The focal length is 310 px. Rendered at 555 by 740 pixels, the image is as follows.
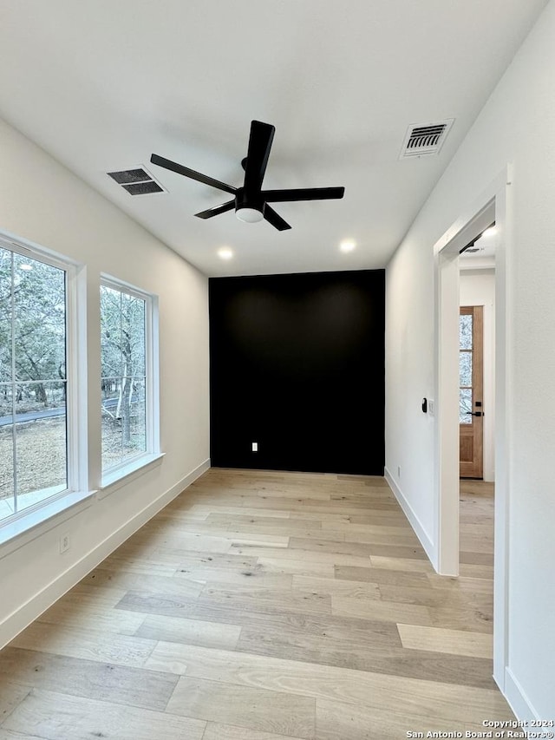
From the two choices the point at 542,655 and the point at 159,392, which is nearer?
the point at 542,655

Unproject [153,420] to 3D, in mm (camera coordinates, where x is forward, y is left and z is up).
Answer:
(3203, 1269, -516)

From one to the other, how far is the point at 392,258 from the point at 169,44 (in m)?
3.09

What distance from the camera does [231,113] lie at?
1607mm

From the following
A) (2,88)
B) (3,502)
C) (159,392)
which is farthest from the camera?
(159,392)

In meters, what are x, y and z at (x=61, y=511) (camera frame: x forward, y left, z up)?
(1.96, 1.36, -0.89)

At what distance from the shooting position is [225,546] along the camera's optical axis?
2508 millimetres

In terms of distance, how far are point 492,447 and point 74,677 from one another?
14.8 feet

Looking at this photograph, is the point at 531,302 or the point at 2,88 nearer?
the point at 531,302

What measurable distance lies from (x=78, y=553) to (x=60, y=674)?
769 millimetres

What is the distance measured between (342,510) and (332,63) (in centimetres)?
334

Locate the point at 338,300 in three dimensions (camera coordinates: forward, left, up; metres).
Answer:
(4.34, -0.85, 0.96)

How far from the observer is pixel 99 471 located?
7.76 ft

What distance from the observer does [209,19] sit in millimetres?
1188

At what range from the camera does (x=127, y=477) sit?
8.68 ft

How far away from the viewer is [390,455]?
3939 millimetres

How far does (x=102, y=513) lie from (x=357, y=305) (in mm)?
3686

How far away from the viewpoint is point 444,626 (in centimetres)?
173

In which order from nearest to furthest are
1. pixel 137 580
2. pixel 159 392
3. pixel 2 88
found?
pixel 2 88 → pixel 137 580 → pixel 159 392

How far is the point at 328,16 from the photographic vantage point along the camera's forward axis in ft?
3.83

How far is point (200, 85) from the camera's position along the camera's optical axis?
4.79ft

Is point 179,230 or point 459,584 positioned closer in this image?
point 459,584

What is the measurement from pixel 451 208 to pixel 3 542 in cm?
319
